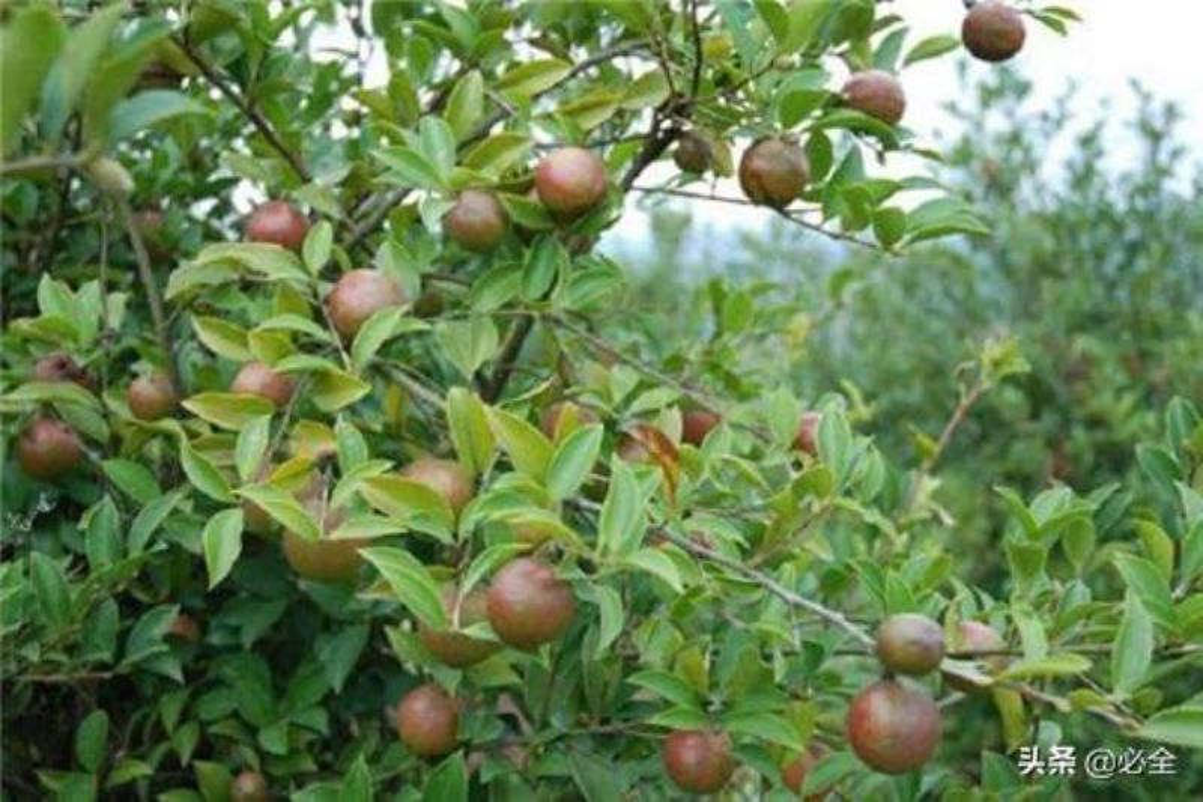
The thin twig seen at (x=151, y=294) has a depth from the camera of 118.2 centimetres.
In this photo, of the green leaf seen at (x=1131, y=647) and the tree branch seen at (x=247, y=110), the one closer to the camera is the green leaf.
